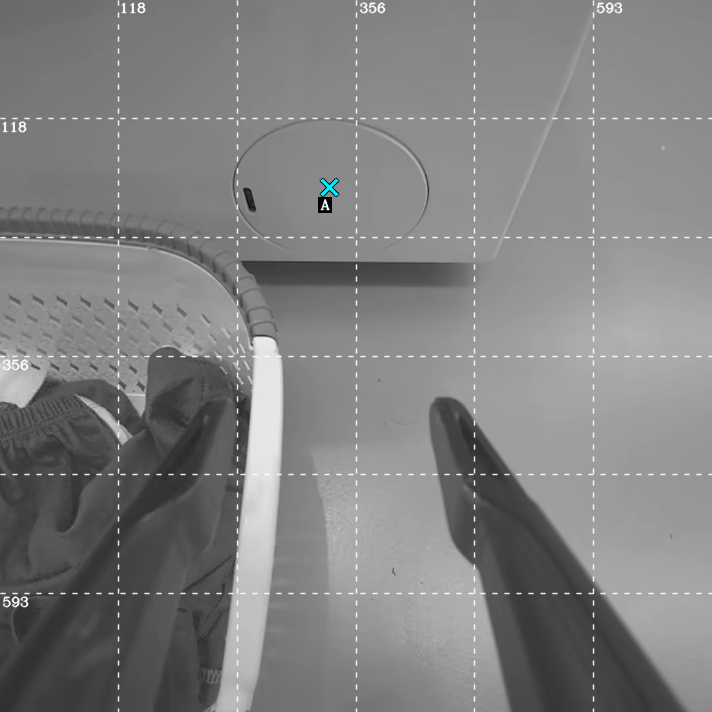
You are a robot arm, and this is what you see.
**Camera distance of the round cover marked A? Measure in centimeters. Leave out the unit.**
26.3

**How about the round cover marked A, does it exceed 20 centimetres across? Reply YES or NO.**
NO

